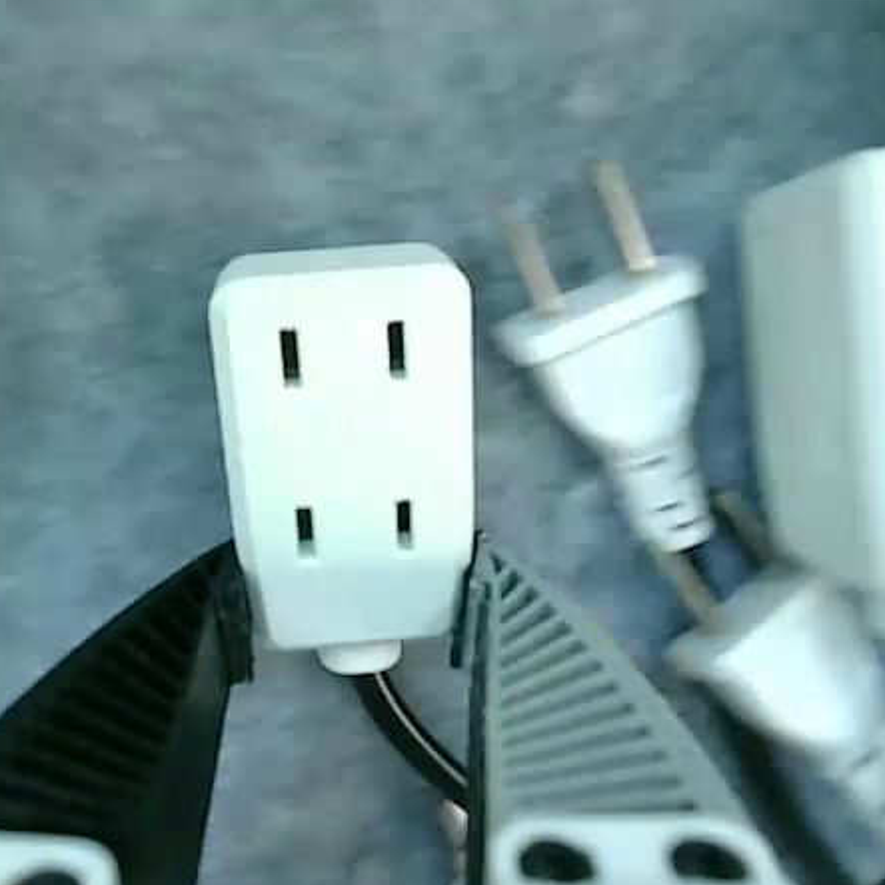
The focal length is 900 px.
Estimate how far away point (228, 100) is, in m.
0.127
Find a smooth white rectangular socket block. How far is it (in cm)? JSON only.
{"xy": [344, 438], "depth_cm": 11.7}
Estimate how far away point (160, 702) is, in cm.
10.0
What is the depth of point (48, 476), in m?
0.140
